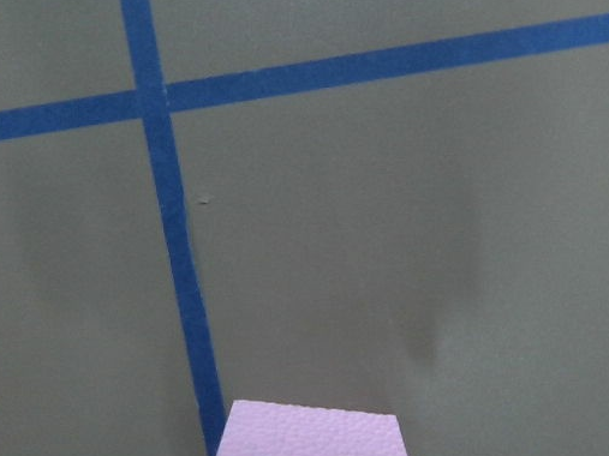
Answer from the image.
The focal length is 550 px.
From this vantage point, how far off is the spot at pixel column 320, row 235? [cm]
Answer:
20.1cm or so.
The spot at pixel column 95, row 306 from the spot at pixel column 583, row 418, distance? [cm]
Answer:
Close to 18.8cm.
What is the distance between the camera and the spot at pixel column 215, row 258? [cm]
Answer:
Looks like 20.2cm.
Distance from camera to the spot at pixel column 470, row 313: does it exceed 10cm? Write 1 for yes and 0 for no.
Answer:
1
